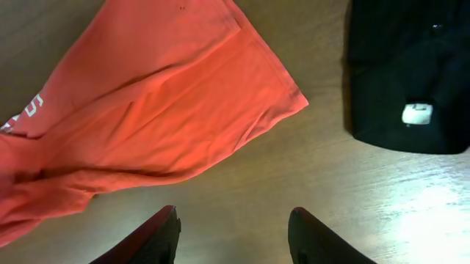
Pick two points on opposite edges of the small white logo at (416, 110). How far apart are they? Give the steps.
Physical size ≈ 2.7 cm
Edge pixels: (416, 103), (418, 124)
Apparent size = √((418 − 416)² + (124 − 103)²) = 21 px
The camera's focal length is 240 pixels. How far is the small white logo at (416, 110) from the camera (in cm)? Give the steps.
Depth = focal length × physical size ÷ apparent size = 240 × 2.7 ÷ 21 = 30.9 cm
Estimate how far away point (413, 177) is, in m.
0.324
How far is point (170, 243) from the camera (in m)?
0.088
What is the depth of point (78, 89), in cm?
43.6
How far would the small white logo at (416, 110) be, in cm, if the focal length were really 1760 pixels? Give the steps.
Depth = focal length × physical size ÷ apparent size = 1760 × 2.7 ÷ 21 = 226.3 cm
